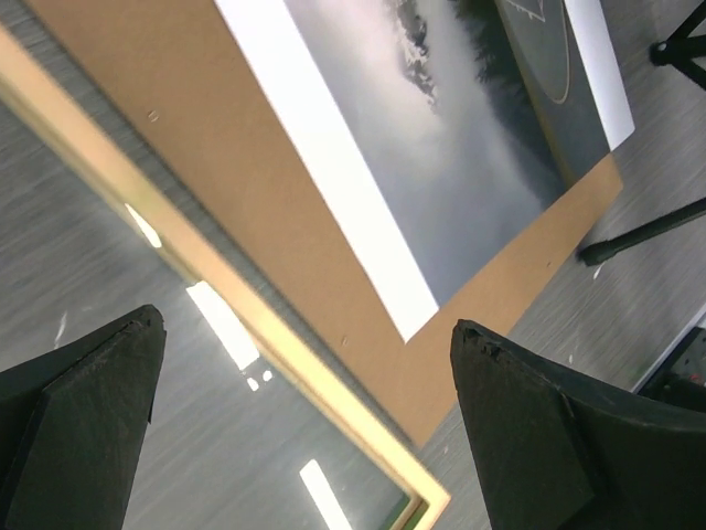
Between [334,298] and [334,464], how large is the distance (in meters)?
0.118

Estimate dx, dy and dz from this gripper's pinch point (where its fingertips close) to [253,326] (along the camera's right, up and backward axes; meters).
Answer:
(-0.042, -0.016, -0.115)

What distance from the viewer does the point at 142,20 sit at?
226mm

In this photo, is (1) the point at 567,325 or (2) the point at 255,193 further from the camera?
(1) the point at 567,325

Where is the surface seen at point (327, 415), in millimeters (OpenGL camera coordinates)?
(-18, -100, -314)

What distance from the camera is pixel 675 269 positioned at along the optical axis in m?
0.537

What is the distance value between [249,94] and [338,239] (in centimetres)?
10.0

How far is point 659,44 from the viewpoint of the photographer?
0.455 meters

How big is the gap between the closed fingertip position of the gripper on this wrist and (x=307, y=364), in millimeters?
143

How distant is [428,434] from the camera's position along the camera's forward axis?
36.6 centimetres

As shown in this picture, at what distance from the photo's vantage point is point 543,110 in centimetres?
38.6

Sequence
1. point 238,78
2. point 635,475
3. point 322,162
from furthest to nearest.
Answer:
point 322,162, point 238,78, point 635,475

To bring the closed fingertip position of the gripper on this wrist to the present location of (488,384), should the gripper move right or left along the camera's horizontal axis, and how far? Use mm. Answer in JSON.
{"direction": "right", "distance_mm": 48}

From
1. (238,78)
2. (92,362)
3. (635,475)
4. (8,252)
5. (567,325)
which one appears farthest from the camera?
(567,325)

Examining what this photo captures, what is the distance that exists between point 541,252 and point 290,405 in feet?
0.798

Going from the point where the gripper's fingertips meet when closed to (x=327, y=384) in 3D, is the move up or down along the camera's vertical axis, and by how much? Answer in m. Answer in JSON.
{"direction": "down", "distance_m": 0.055}

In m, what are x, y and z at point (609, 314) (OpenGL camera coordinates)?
(0.248, -0.048, -0.480)

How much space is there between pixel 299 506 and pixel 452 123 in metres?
0.283

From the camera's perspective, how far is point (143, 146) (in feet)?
0.769

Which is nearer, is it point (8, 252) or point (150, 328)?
point (150, 328)

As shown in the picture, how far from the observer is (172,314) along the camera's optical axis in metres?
0.256

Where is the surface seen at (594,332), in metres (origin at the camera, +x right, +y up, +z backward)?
(0.229, -0.065, -0.471)

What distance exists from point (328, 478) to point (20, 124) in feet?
0.912

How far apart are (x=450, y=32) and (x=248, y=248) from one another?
0.203 metres

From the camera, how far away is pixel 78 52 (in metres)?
0.213

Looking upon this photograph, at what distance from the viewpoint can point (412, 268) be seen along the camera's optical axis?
0.336m

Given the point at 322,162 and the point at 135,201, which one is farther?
the point at 322,162
